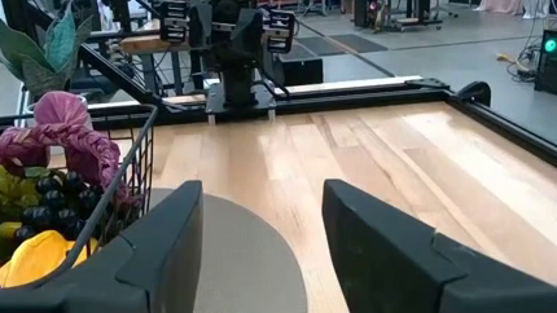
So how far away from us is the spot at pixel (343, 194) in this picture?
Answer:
It's roughly 10.1 centimetres from the lens.
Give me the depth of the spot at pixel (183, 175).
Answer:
Estimated at 56.5 centimetres.
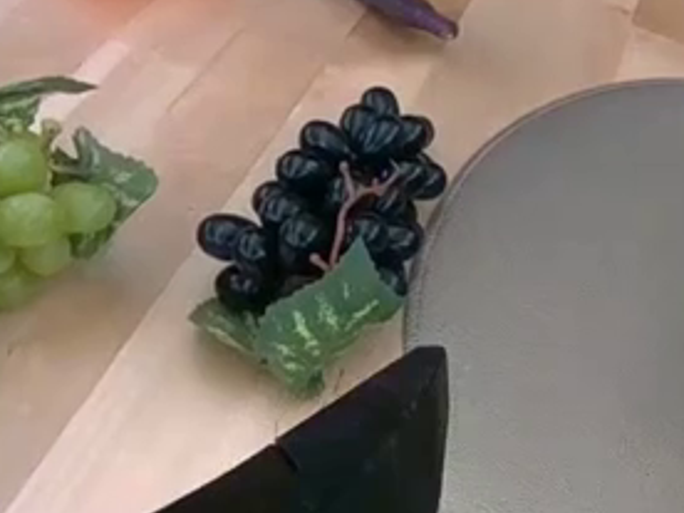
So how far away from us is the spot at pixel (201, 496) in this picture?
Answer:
It's roughly 7.3 centimetres from the lens.
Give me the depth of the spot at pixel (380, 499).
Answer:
Estimated at 8.0 centimetres.
